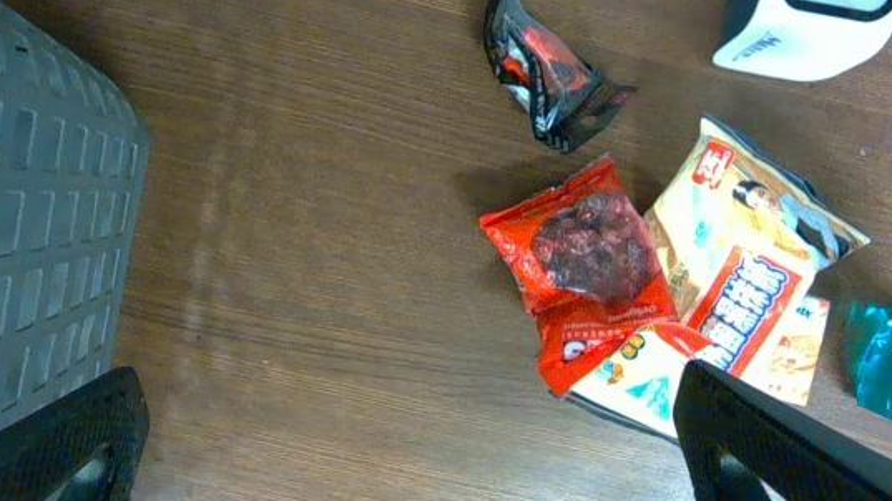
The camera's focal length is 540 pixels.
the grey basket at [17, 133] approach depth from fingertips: 138 mm.
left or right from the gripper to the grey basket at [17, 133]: Left.
